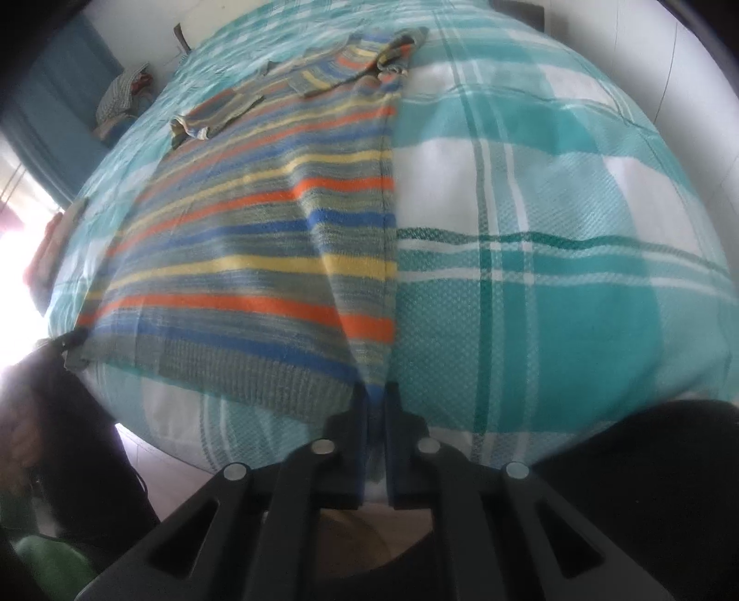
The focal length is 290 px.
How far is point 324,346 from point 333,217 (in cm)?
7.6

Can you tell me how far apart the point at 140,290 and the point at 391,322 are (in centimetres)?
23.1

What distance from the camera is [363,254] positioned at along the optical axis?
0.497ft

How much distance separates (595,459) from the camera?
0.302 feet

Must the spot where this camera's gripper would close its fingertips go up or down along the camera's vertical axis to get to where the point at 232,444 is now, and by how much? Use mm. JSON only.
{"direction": "down", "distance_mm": 39}

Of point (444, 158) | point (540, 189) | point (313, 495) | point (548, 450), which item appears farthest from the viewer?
point (444, 158)

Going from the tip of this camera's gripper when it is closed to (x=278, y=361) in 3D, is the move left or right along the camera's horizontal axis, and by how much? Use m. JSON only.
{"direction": "left", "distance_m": 0.053}

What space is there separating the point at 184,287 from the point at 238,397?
9.9cm

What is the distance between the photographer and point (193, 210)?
0.680ft

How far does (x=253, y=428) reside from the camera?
0.141m

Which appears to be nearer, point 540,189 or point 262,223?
point 540,189

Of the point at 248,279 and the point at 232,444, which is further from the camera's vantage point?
the point at 248,279

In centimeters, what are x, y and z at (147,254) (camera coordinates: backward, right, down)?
(-21.1, -22.4, -6.2)

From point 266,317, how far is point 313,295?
0.102 ft

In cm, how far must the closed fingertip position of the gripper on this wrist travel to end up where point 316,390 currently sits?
3.2

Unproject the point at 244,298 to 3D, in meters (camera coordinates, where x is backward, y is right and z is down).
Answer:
(-0.162, -0.079, -0.011)

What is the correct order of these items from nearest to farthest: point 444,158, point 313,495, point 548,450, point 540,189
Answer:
point 313,495
point 548,450
point 540,189
point 444,158

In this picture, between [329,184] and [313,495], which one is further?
[329,184]

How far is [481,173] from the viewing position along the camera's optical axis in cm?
15.1

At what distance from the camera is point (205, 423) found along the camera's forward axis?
0.150 meters

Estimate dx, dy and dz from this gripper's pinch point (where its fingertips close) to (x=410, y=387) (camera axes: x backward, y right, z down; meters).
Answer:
(-0.001, 0.016, -0.004)

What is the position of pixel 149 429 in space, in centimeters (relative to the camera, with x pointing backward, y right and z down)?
(-16.3, -18.0, 9.1)

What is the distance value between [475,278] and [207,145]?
35.3cm

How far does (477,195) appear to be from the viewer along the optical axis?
147 mm

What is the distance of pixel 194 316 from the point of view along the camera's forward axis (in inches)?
6.70

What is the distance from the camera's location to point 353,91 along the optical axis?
21.4cm

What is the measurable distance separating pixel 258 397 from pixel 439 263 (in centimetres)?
12.2
